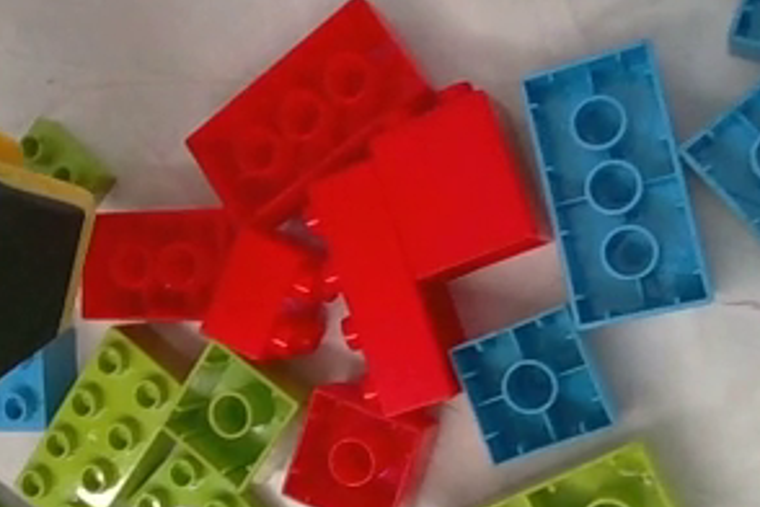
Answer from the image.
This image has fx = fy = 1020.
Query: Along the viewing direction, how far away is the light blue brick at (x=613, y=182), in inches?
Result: 9.6 in
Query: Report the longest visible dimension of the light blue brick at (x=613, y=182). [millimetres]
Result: 63 mm
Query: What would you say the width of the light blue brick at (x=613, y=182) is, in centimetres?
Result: 3.0 cm
